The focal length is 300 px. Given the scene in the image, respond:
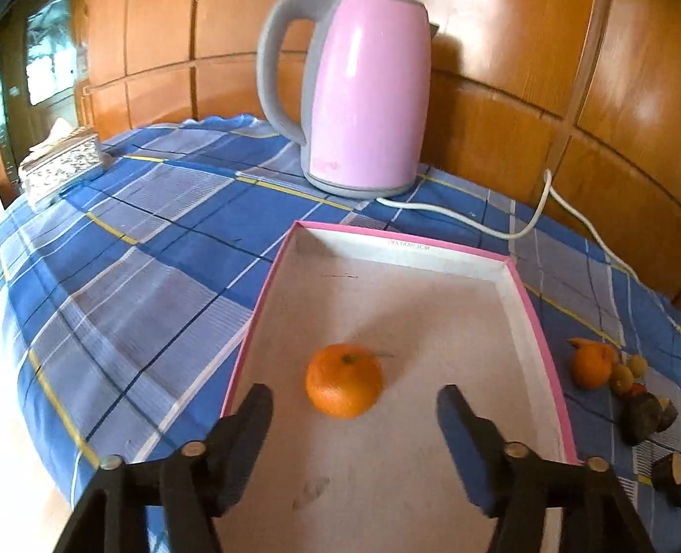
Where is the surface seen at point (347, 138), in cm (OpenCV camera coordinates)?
(0.6, -14.3, 29.0)

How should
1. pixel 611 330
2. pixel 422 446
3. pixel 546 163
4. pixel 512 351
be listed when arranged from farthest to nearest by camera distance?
pixel 546 163, pixel 611 330, pixel 512 351, pixel 422 446

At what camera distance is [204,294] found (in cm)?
21.3

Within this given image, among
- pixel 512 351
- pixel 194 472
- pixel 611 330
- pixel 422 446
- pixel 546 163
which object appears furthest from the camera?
pixel 546 163

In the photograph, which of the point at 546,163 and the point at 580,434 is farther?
the point at 546,163

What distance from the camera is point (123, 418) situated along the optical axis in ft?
0.432

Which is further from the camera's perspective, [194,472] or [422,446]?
[422,446]

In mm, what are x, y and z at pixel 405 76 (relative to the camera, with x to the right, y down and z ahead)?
(61, -203, 250)

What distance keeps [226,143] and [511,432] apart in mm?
545

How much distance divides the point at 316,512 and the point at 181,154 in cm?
52.2

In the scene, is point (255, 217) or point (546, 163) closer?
point (255, 217)

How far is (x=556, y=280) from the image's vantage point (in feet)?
0.902

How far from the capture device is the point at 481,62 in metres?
0.320

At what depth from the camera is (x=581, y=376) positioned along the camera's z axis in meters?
0.171

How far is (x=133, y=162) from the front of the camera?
1.408 ft

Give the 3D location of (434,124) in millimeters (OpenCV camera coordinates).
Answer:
(143, -242, 415)

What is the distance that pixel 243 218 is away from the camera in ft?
0.961

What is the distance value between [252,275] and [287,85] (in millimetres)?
440

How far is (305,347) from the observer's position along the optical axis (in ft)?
0.599

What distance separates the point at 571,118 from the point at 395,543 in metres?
0.519

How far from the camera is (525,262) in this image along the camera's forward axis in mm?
286

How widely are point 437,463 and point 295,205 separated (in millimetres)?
270

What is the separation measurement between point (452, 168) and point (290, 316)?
0.381m
